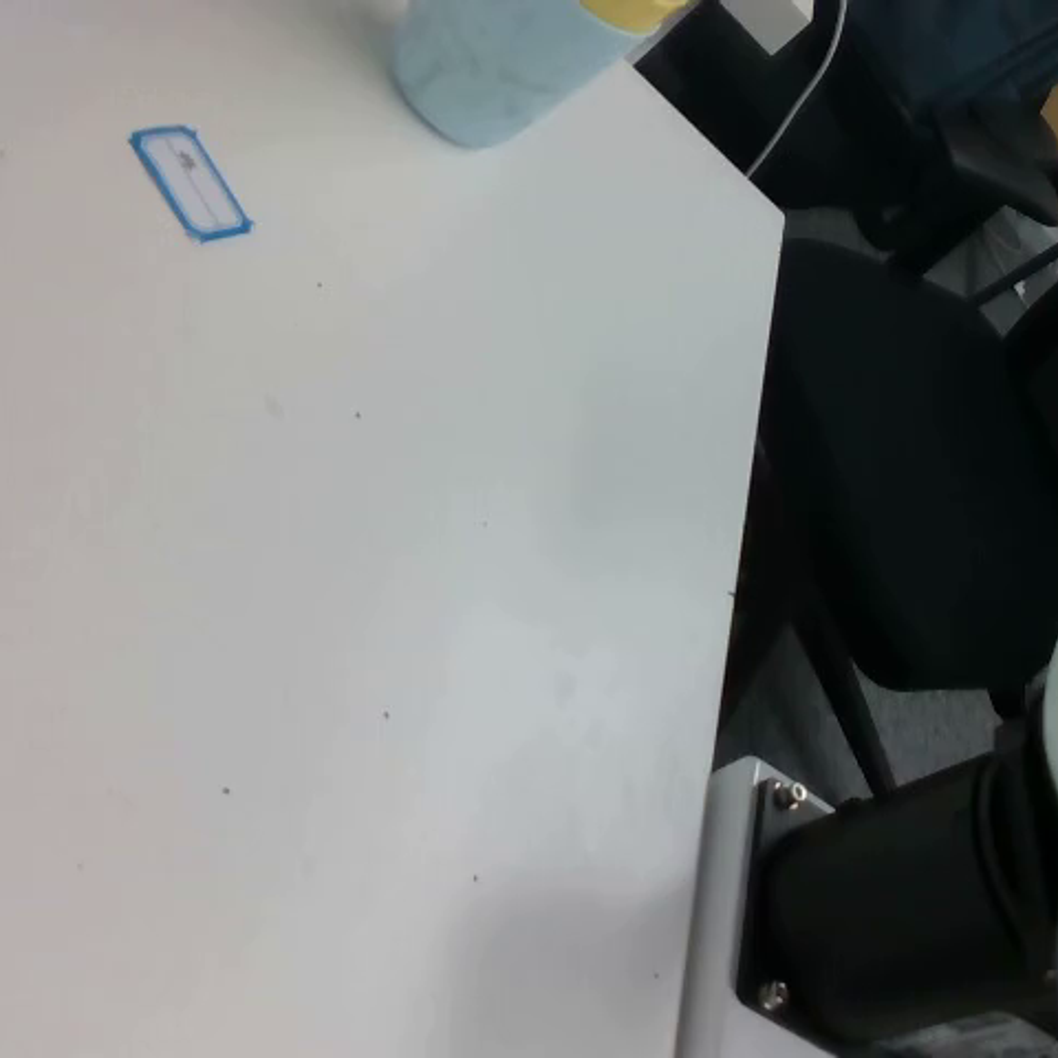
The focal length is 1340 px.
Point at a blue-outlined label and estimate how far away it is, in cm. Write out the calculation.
Location: (190, 179)
Edges: (157, 128), (224, 237)
Apparent span = sqrt((224 - 157)^2 + (237 - 128)^2) = 128 px
Real span ≈ 4.0 cm
Distance = focal length * real span / apparent span = 1340 * 4.0 / 128 = 41.9 cm
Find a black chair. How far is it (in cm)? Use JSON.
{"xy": [909, 510], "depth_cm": 127.2}
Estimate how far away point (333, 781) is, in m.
0.359
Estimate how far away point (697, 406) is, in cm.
57.5
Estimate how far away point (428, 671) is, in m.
0.401
